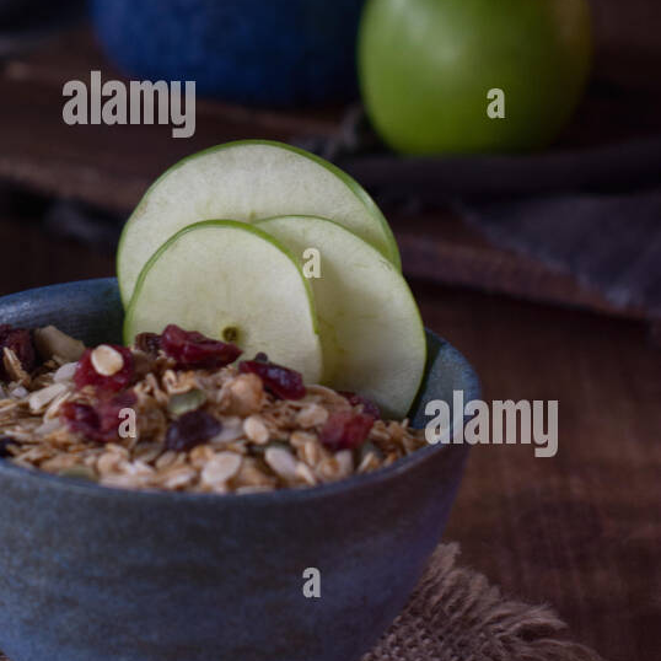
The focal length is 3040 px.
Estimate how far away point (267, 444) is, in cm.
68.1
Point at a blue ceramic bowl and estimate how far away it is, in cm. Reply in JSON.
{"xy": [166, 547], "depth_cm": 65.5}
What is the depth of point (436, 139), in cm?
94.2
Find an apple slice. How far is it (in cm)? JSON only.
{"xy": [245, 200], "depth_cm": 72.6}
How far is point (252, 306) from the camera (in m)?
0.712
